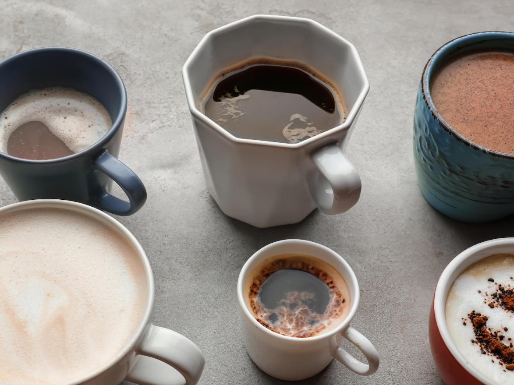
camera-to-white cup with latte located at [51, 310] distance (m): 0.425
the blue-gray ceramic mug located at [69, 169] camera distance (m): 0.462
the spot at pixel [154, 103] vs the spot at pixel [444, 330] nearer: spot at pixel [444, 330]
